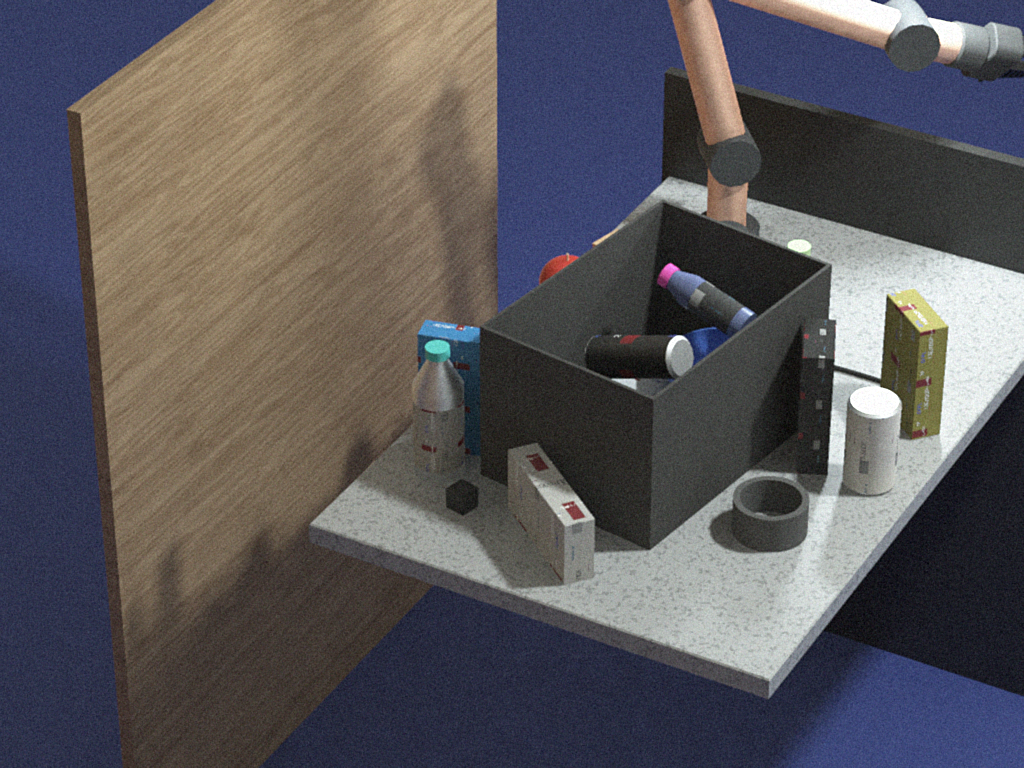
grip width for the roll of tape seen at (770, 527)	0.09 m
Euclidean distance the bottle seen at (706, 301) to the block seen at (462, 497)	0.40 m
